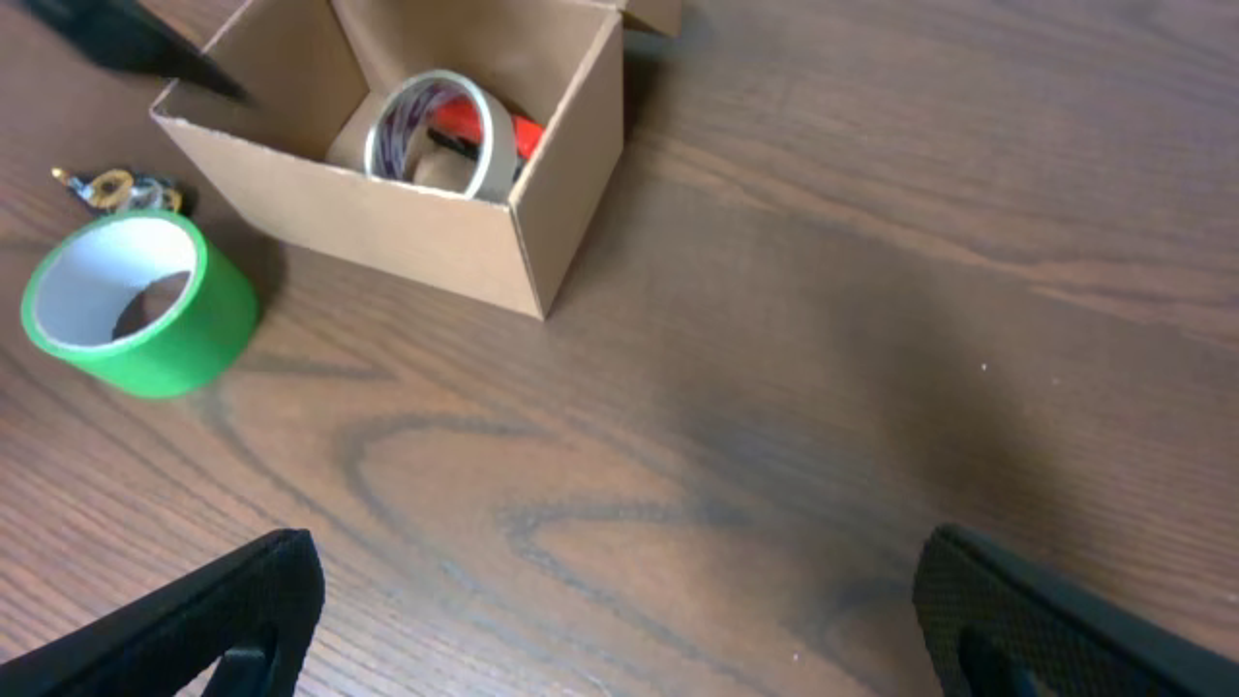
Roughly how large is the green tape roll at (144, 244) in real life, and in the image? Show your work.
Physical size: about 9.0 cm
Opposite edges: (104, 380), (184, 219)
Apparent size = sqrt((184 - 104)^2 + (380 - 219)^2) = 180 px
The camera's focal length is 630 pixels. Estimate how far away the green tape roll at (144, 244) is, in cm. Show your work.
Depth = focal length * physical size / apparent size = 630 * 9.0 / 180 = 31.5 cm
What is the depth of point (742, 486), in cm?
30.5
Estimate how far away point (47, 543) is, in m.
0.304
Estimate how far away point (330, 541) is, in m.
0.300
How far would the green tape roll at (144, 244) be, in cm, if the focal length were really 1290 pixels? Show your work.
Depth = focal length * physical size / apparent size = 1290 * 9.0 / 180 = 64.5 cm
